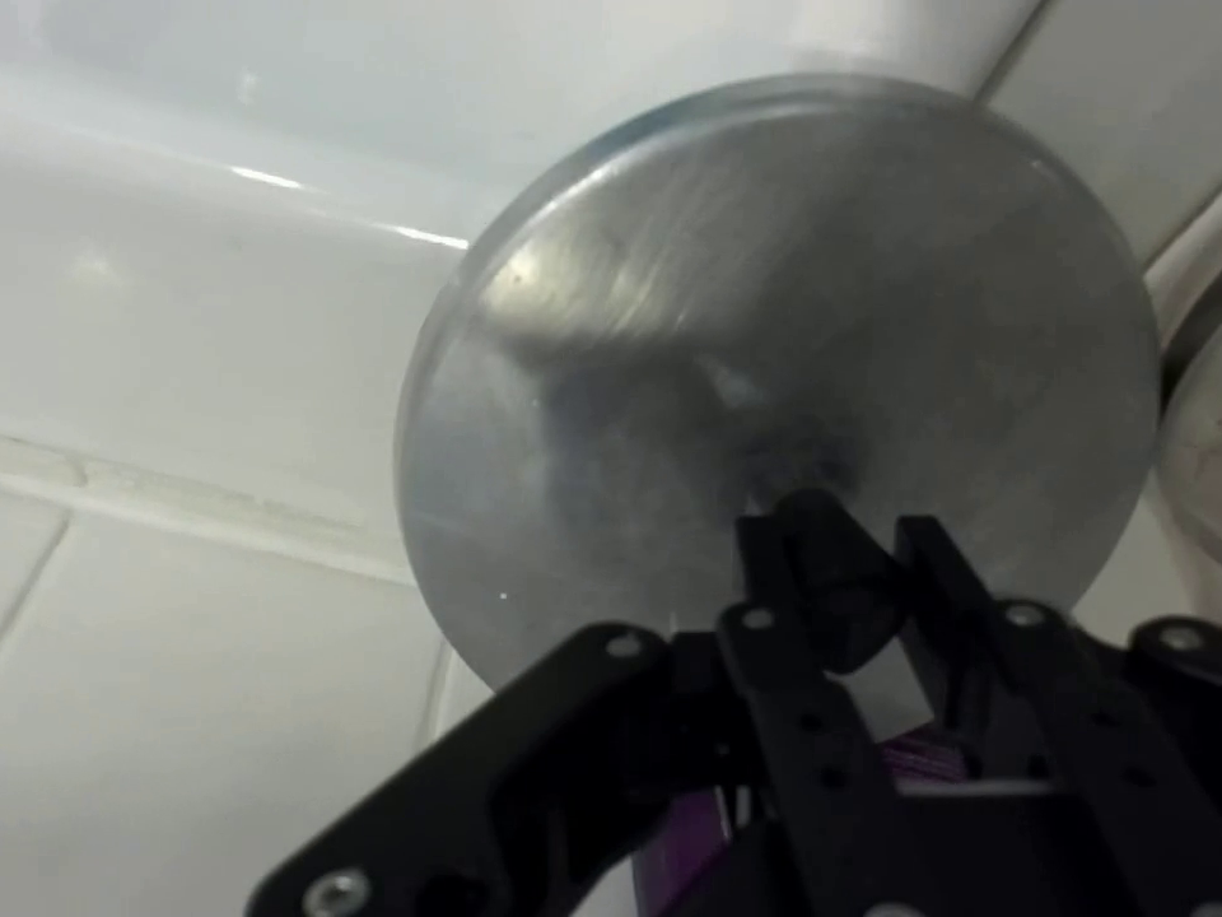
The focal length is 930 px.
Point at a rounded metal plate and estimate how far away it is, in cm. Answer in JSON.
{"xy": [802, 294], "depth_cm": 16.3}
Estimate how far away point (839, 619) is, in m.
0.145
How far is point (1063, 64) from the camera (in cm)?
16.4
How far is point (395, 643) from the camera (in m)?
0.284
